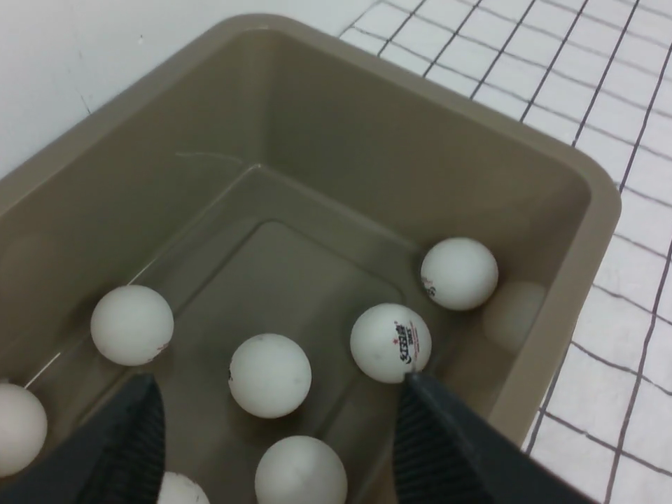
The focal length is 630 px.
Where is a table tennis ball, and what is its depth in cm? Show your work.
Pixel: (269, 372)
Endpoints: (270, 334), (270, 418)
Size in pixels = 418 - 334 = 84 px
Actual size: about 3.9 cm
Distance from the camera = focal length * actual size / size in pixels = 630 * 3.9 / 84 = 29.2 cm
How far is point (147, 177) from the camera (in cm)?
33.0
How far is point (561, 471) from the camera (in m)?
0.310
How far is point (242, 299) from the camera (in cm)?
35.4
